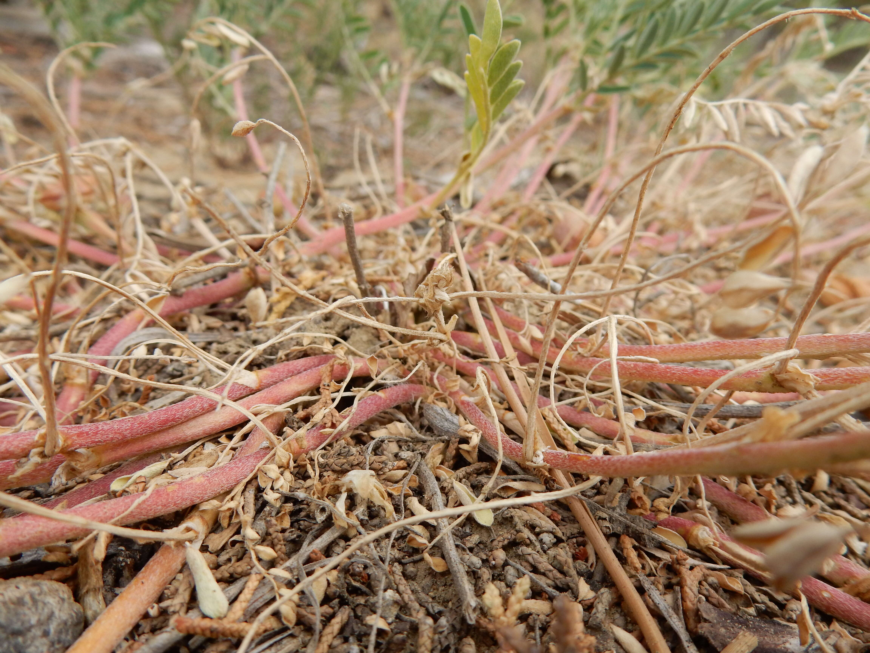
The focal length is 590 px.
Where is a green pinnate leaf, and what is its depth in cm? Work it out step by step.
Pixel: (477, 91)
Endpoints: (469, 55), (485, 129)
Apparent size = √((485 - 469)² + (129 - 55)²) = 76 px
True size ≈ 1.5 cm
Depth = focal length · true size / apparent size = 590 · 1.5 / 76 = 11.6 cm
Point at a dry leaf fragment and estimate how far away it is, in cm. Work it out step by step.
Pixel: (794, 547)
Endpoints: (736, 537), (841, 545)
Apparent size = √((841 - 736)² + (545 - 537)²) = 105 px
True size ≈ 1.1 cm
Depth = focal length · true size / apparent size = 590 · 1.1 / 105 = 6.2 cm
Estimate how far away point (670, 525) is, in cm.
10.2
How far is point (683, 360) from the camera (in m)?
0.105
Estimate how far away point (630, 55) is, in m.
0.151
